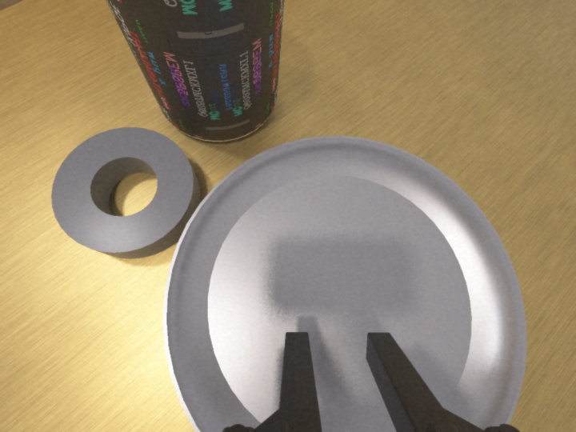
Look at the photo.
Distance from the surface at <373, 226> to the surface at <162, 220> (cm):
11.2
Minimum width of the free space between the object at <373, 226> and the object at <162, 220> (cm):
0.4
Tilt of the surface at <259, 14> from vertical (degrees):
0
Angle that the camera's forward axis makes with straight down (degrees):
18
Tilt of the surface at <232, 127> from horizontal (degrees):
90
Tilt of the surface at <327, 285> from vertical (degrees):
90
